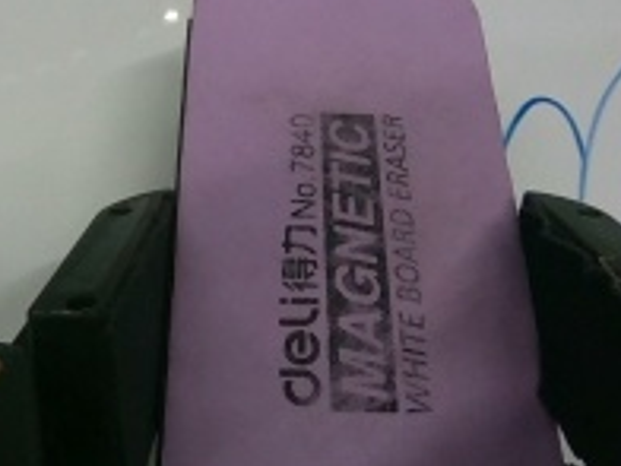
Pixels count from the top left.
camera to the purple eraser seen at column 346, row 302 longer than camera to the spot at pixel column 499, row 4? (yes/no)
No.
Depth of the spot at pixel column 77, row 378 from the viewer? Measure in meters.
0.069 m.
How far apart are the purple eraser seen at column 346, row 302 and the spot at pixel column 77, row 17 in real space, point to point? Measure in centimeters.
10.2 cm.
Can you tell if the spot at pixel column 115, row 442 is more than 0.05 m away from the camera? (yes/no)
Yes.
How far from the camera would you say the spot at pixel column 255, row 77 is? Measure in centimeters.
10.2 cm.
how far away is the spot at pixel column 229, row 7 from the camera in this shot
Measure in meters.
0.107 m.
